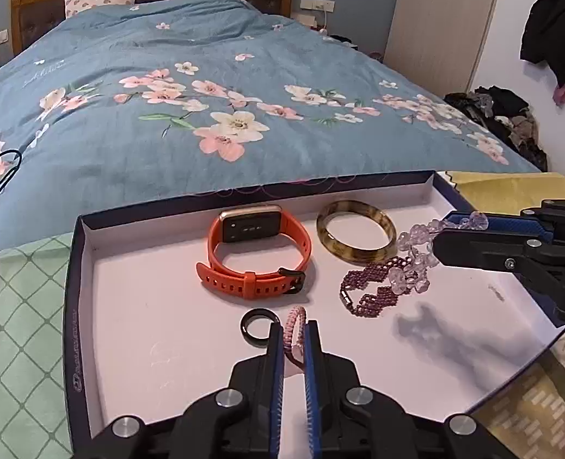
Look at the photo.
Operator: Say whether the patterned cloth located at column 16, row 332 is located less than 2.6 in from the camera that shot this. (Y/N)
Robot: N.
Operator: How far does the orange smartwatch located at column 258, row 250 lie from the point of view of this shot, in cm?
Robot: It's about 22.8 cm away.
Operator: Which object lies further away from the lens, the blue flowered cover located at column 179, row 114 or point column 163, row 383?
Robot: The blue flowered cover located at column 179, row 114 is deeper.
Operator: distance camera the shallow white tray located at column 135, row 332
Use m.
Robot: Depth: 0.171 m.
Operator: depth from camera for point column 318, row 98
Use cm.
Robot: Around 76.8 cm.
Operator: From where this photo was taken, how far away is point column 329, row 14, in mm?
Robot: Looks like 2049 mm.
